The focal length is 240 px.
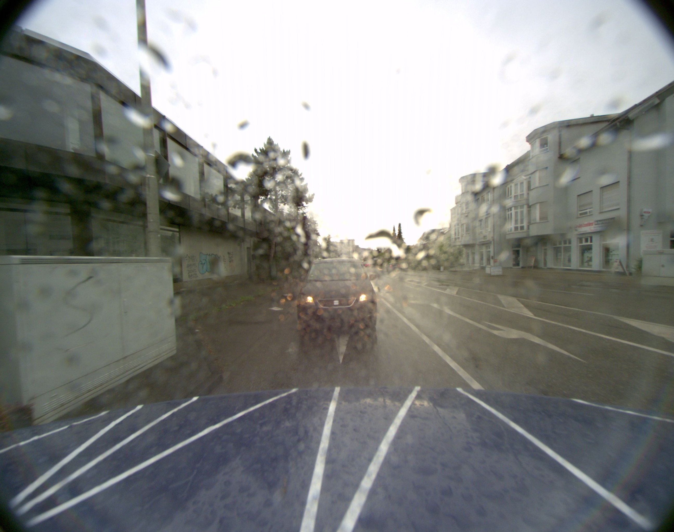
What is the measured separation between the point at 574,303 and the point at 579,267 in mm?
14878

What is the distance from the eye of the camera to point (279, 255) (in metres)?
22.9

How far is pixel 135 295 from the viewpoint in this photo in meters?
3.11

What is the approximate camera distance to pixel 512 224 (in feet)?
80.3

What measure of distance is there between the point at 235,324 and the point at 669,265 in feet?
56.0

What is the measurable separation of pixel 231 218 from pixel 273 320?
1040 centimetres

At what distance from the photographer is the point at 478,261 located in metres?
30.4

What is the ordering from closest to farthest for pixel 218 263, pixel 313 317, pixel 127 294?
pixel 127 294 < pixel 313 317 < pixel 218 263

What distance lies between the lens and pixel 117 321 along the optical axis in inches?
112

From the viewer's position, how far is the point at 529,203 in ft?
71.6

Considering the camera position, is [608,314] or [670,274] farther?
[670,274]

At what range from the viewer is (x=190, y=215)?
432 inches

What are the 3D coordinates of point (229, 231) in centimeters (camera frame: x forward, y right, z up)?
(1529, -700, 243)

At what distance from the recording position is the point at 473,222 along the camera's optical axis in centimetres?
3058

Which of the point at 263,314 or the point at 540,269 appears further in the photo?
the point at 540,269

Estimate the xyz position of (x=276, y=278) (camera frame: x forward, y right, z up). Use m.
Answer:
(21.29, -5.56, -0.89)

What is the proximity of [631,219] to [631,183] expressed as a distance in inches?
84.7

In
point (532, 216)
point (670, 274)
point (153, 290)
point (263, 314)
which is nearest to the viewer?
point (153, 290)

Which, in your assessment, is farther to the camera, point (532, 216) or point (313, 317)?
point (532, 216)

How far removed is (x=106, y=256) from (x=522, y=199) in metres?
30.1

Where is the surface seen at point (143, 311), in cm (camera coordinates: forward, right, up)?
(320, -264, -58)

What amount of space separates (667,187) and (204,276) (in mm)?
26923

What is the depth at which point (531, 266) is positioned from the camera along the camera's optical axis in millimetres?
24550
